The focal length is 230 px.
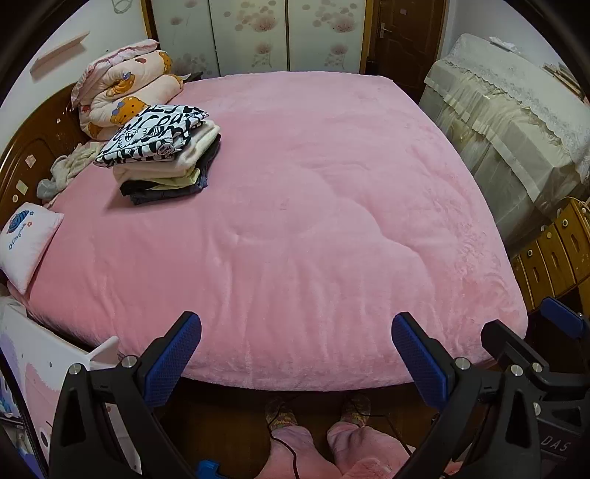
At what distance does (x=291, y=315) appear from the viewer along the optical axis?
1.453 feet

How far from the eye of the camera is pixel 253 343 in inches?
16.44

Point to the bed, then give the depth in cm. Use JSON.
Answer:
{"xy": [295, 228], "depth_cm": 54.7}

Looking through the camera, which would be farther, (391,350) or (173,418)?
(173,418)

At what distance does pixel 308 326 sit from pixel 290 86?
4.234 ft

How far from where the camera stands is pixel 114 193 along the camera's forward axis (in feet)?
2.139

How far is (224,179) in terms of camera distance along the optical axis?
650 mm

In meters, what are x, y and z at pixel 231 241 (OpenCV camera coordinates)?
(-0.148, -0.022, 0.533)

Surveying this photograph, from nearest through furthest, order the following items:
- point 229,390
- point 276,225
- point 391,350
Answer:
1. point 391,350
2. point 276,225
3. point 229,390

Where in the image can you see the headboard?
(33, 155)

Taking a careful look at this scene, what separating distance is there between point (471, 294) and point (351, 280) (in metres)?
0.329

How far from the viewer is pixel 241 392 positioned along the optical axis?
2.702 ft

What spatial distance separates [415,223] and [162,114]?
85.6 cm

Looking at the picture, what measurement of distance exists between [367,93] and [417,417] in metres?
1.714

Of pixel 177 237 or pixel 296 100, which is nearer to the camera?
pixel 177 237

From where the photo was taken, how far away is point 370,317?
43.4 centimetres

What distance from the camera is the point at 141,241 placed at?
535 millimetres

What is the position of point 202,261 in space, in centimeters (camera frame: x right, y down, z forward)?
(-21.4, 2.7, 50.5)

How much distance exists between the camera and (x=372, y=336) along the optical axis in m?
0.415
